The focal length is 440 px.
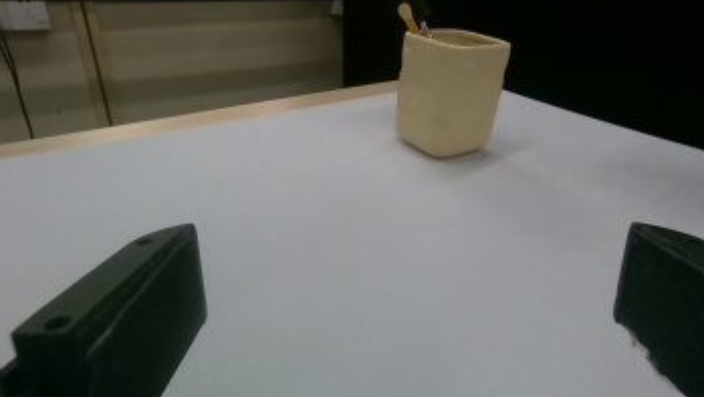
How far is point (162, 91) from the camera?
1505 millimetres

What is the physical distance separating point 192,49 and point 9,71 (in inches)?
20.41

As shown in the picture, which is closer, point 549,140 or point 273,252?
point 273,252

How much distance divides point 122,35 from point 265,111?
1.044 metres

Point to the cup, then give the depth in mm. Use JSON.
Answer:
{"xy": [450, 91], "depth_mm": 400}

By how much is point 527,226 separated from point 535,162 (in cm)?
13.6

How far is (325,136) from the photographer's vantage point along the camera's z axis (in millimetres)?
473

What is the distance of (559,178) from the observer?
1.377 ft

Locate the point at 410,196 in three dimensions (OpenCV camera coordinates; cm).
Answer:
(5.0, -0.2, 36.9)

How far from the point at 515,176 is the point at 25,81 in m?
1.370

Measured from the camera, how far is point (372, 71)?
4.979 ft

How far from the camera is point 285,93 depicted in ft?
6.029

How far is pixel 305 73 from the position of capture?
6.118ft

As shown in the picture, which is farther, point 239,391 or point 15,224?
point 15,224

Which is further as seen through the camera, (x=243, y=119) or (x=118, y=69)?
(x=118, y=69)

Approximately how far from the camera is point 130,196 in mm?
342

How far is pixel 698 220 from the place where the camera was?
36.3 cm

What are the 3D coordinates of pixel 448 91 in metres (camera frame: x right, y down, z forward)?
(0.089, -0.097, 0.400)
